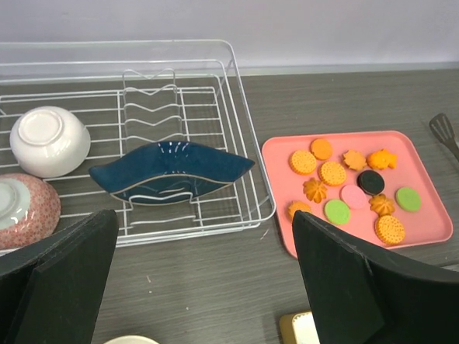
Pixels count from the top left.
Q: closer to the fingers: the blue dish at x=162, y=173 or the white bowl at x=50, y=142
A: The blue dish.
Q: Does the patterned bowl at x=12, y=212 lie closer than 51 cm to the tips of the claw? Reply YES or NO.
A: YES.
